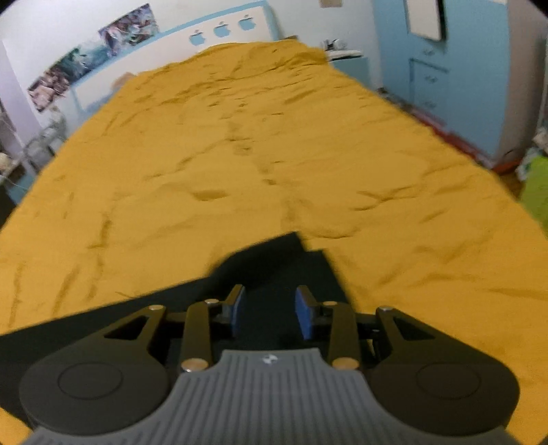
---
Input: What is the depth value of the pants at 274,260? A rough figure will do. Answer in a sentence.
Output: The pants at 274,260 lie at roughly 257 mm from the camera.
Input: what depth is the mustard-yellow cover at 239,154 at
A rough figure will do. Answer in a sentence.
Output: Along the camera's viewing axis, the mustard-yellow cover at 239,154 is 459 mm out.
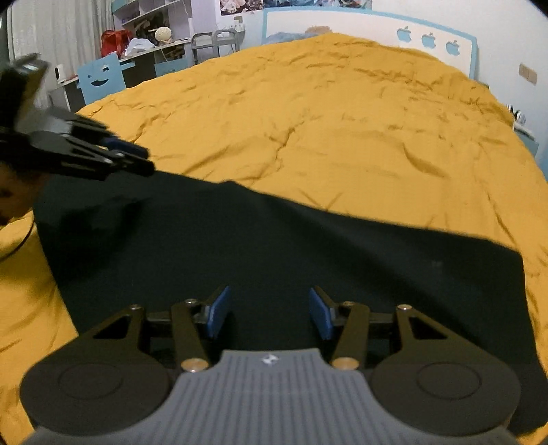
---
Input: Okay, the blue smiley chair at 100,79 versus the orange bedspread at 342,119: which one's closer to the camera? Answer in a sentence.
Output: Looking at the blue smiley chair at 100,79 and the orange bedspread at 342,119, what sits nearer the lens is the orange bedspread.
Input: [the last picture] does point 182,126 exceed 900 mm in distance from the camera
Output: no
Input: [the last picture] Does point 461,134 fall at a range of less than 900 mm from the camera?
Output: yes
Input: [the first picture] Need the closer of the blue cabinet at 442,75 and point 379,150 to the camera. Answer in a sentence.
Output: Out of the blue cabinet at 442,75 and point 379,150, closest to the camera is point 379,150.
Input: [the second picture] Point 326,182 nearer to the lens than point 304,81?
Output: yes
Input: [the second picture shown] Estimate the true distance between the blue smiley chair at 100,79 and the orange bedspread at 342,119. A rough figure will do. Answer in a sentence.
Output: A string stretched from the blue smiley chair at 100,79 to the orange bedspread at 342,119 would measure 1931 mm.
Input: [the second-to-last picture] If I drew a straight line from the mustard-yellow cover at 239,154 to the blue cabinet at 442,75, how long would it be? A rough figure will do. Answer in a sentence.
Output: From the mustard-yellow cover at 239,154 to the blue cabinet at 442,75 it is 1379 mm.
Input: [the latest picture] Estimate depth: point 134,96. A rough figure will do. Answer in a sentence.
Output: Point 134,96 lies at roughly 676 mm from the camera.
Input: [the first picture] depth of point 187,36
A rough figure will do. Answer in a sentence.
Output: Point 187,36 sits 1279 mm from the camera.
